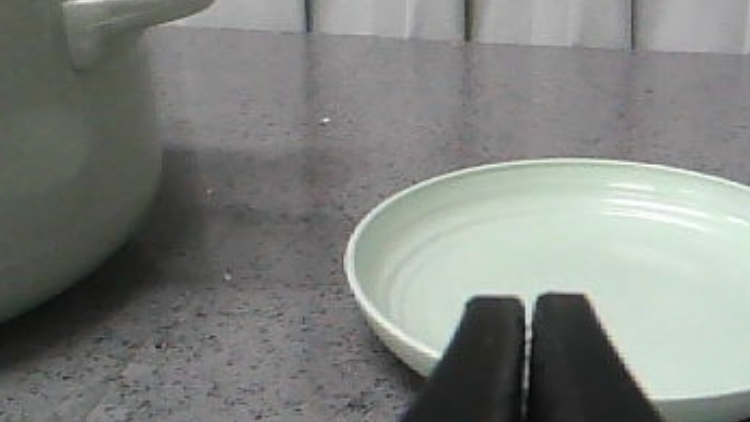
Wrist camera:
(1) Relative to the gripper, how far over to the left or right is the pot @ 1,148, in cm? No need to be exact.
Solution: Estimate: 17 cm left.
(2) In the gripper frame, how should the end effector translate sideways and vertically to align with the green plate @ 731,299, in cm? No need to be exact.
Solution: You'd move 8 cm right and 15 cm down.
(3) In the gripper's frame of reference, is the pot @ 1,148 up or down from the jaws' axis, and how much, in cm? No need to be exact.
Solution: Move the gripper 7 cm down.
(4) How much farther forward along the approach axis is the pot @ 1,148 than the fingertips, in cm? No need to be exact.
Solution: 22 cm or so.
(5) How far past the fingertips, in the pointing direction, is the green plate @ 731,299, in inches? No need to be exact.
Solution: 10 in along the approach axis.
